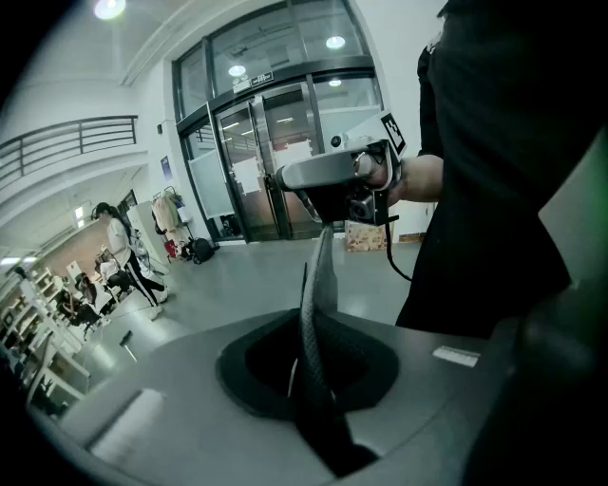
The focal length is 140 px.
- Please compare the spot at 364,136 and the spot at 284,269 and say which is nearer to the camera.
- The spot at 364,136.
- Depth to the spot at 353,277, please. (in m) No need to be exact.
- 1.5 m.
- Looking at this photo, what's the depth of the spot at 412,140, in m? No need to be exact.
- 1.4 m.
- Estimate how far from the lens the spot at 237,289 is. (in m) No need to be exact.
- 1.6 m.
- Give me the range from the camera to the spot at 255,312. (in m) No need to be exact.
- 1.3 m.
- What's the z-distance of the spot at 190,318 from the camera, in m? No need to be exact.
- 1.3 m.
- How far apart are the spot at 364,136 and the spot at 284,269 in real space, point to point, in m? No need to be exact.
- 1.8 m.
